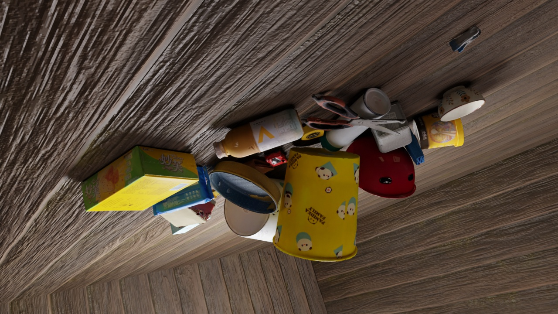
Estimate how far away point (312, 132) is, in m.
0.950
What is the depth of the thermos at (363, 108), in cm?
95.1
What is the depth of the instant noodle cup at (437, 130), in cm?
115.1
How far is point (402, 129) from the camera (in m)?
0.982
